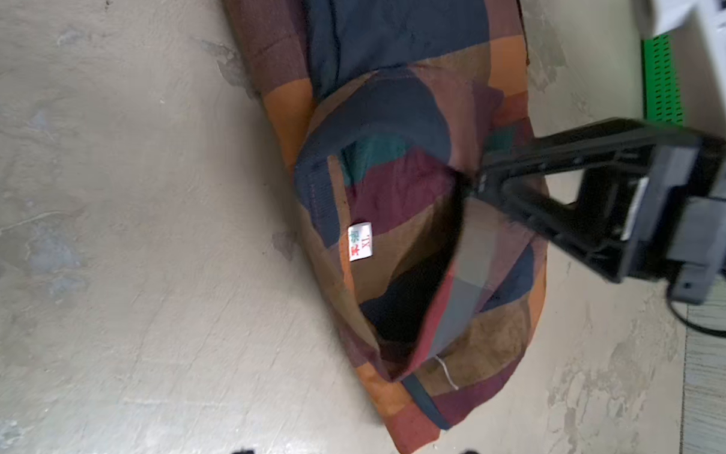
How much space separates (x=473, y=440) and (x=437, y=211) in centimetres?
20.3

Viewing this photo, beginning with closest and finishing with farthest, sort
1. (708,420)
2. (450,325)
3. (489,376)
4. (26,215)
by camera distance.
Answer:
(26,215) → (450,325) → (489,376) → (708,420)

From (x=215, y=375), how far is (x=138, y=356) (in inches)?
1.53

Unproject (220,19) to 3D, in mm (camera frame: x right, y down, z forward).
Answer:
(-78, -105, 221)

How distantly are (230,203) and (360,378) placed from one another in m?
0.130

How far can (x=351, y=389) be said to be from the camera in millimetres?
260

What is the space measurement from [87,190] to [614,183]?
0.795 feet

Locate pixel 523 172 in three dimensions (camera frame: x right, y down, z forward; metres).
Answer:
(0.082, -0.026, 0.211)

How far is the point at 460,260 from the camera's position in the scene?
22.6cm

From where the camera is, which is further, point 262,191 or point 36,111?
point 262,191

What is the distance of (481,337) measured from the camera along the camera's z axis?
25.3 cm

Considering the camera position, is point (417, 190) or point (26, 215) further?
point (417, 190)

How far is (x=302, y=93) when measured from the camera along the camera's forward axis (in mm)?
211

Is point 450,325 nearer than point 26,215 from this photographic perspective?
No

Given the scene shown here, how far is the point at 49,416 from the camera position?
6.55 inches

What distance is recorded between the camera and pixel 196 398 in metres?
0.202

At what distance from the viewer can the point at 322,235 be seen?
0.666ft

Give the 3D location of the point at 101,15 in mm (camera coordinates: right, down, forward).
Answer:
(-121, -91, 188)

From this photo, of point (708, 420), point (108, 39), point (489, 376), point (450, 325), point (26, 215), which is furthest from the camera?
point (708, 420)

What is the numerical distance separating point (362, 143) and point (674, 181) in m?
0.141

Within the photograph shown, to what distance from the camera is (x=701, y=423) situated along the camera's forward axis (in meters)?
0.657

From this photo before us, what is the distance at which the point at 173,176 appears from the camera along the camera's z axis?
0.202 meters

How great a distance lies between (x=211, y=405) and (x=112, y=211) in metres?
0.103
